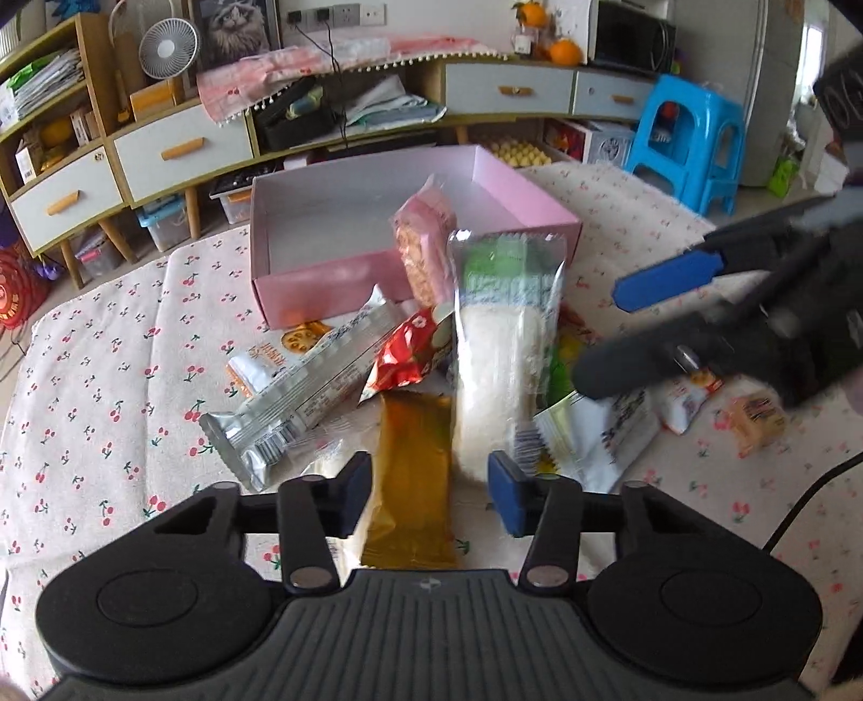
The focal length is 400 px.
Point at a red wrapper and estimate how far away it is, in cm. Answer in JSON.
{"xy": [415, 349], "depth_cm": 18.1}
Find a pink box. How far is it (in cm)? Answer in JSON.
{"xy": [322, 229], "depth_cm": 35.1}
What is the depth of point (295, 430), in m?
0.195
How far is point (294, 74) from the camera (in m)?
0.757
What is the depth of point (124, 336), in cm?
27.0
